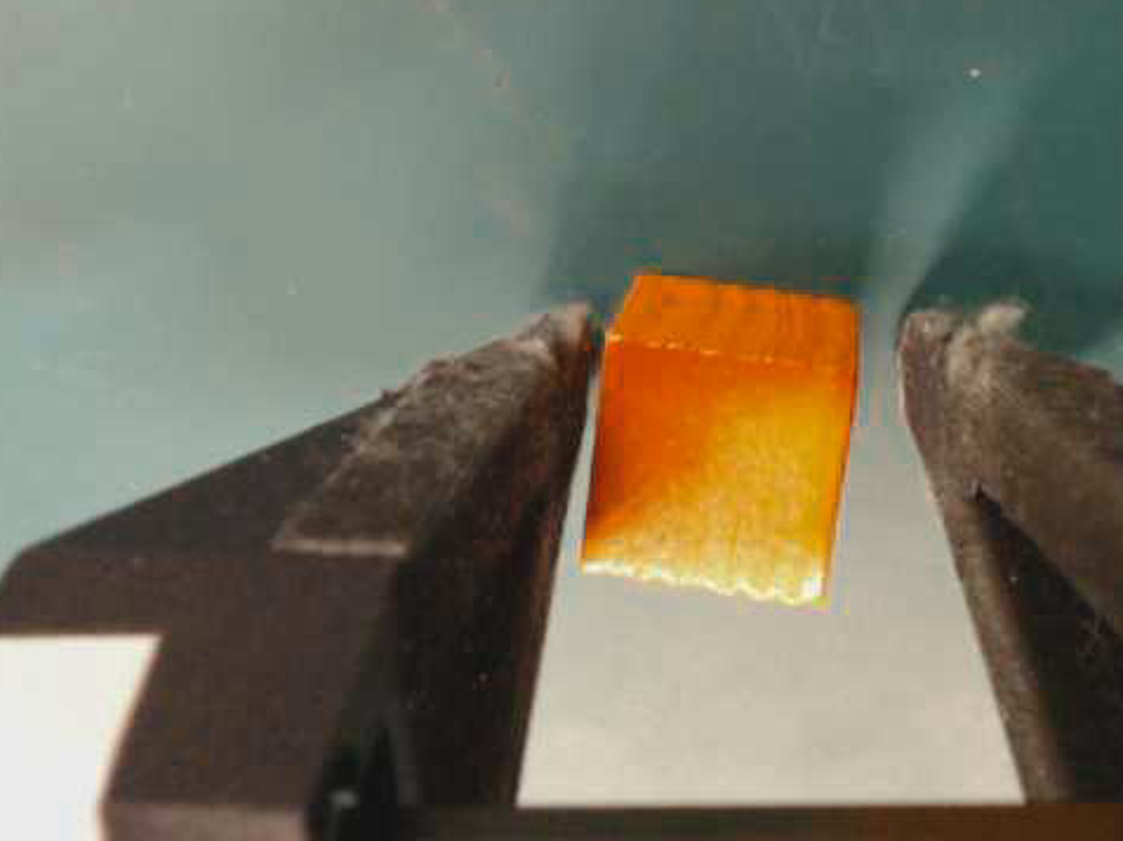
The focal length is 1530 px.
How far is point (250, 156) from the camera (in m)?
0.17
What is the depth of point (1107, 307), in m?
0.16
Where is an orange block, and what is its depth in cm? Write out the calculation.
Position in the image: (723, 434)
Endpoints: (700, 588), (741, 285)
Size in the image = √((741 − 700)² + (588 − 285)²) = 306 px
Real size ≈ 3.2 cm
Distance = focal length × real size / size in the image = 1530 × 3.2 / 306 = 16.0 cm
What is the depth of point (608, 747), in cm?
19.0
